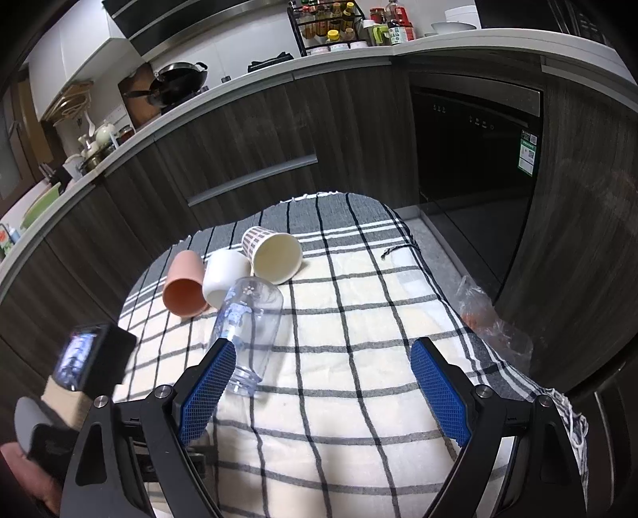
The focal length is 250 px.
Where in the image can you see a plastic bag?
(495,318)

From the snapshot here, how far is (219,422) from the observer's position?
0.22 m

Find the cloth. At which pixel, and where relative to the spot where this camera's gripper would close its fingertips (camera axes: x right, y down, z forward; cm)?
(359,358), offset (3.7, 5.2, 11.6)

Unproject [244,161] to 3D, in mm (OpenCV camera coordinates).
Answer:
(-310, -448, 867)

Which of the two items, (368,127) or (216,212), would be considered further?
(216,212)

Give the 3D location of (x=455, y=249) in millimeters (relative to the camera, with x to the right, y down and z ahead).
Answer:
(491, -92, 815)

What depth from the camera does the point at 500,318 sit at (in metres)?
0.55

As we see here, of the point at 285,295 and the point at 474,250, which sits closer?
the point at 285,295

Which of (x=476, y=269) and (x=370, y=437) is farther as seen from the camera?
(x=476, y=269)

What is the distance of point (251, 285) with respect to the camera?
0.26 meters

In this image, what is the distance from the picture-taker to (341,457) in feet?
0.57

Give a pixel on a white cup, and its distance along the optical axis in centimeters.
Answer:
(223, 274), 30.6 centimeters

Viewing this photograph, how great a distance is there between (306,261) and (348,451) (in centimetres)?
26.9

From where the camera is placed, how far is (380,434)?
183 mm

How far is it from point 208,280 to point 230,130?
0.75m

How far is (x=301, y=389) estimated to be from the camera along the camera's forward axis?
0.23 meters

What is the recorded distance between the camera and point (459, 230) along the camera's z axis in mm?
740

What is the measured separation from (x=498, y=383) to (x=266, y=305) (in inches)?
10.17

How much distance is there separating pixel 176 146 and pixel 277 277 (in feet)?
2.78

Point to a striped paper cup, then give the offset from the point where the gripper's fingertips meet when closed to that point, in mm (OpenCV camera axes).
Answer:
[275, 255], offset (-65, -63, 200)

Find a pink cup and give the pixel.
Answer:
(184, 283)

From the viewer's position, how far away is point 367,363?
0.24m
